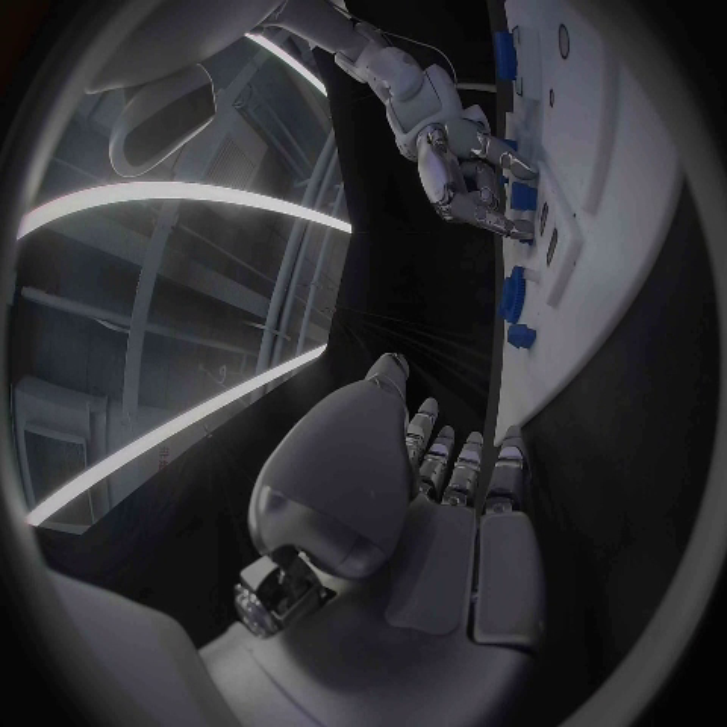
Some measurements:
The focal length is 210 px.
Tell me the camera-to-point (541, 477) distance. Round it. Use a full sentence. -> The camera sees point (541, 477) at a depth of 10 centimetres.
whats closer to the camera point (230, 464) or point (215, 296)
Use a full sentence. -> Comparing point (230, 464) with point (215, 296), the nearer to the camera is point (230, 464).
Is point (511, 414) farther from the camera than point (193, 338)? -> No.
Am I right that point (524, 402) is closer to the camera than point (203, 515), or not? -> Yes.
